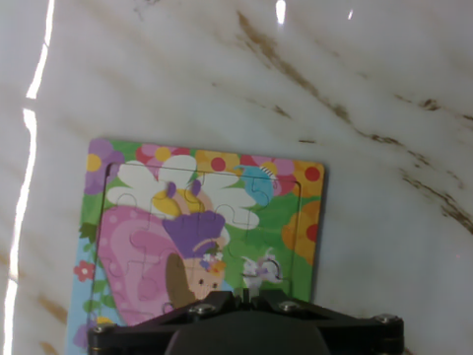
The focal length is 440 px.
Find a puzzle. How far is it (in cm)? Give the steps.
Location: (199, 217)
Edge pixels: (79, 245), (311, 271)
Size in the image = √((311 − 79)² + (271 − 245)²) = 233 px
Physical size ≈ 14.5 cm
Depth = focal length × physical size / size in the image = 440 × 14.5 / 233 = 27.4 cm
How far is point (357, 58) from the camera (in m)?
0.27
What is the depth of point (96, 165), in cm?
27.7
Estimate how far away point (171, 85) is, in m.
0.28
